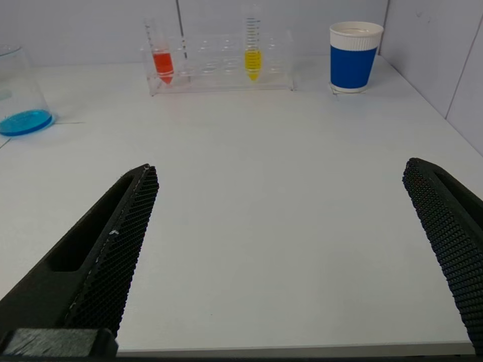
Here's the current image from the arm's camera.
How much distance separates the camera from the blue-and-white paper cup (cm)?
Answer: 45.4
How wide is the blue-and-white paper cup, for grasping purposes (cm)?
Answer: 6.3
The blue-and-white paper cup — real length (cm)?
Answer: 10.7
